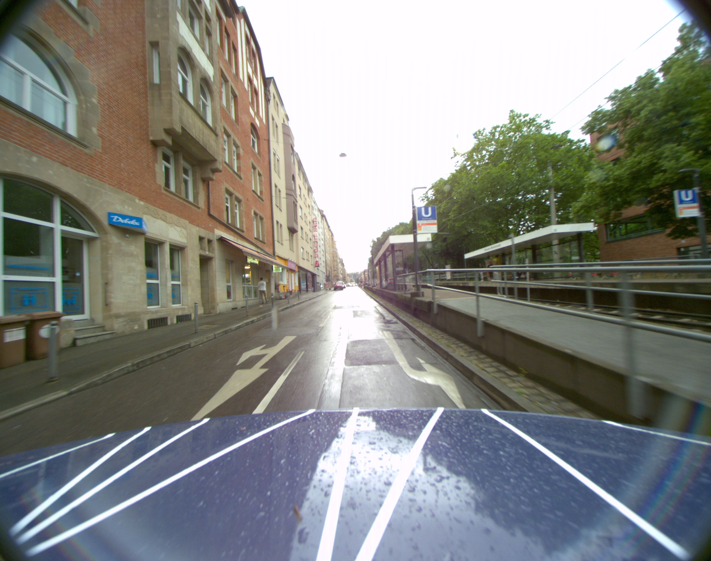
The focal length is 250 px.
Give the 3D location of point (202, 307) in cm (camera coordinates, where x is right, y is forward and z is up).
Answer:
(-738, 1195, -116)

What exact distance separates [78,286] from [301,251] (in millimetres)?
24421

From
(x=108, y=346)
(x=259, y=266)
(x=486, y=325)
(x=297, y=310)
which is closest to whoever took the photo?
(x=486, y=325)

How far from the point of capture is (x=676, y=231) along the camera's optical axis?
48.0ft

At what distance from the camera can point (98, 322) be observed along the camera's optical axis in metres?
6.81

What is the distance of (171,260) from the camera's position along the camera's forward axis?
34.4ft

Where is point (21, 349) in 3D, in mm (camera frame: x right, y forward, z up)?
(-6385, 4750, -1263)

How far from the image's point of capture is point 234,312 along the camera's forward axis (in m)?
13.3

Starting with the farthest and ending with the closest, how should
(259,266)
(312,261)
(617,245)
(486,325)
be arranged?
(312,261) > (617,245) > (259,266) > (486,325)

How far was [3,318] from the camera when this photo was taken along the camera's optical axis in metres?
5.00

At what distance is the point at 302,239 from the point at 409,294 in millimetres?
24931

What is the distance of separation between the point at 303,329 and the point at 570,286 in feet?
42.7

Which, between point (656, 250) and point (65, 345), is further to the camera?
point (656, 250)

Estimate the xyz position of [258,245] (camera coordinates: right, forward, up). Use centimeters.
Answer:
(-708, 1799, 271)

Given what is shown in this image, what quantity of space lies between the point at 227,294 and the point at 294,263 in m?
13.7

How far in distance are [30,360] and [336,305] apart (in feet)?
46.1

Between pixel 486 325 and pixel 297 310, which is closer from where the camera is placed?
pixel 486 325

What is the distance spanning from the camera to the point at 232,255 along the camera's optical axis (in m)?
14.0

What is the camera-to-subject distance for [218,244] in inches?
496

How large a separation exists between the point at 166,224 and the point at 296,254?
2056 centimetres

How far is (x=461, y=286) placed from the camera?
26.7 m

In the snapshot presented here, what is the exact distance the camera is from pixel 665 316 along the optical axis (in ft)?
26.4

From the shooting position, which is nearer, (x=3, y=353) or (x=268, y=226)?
(x=3, y=353)
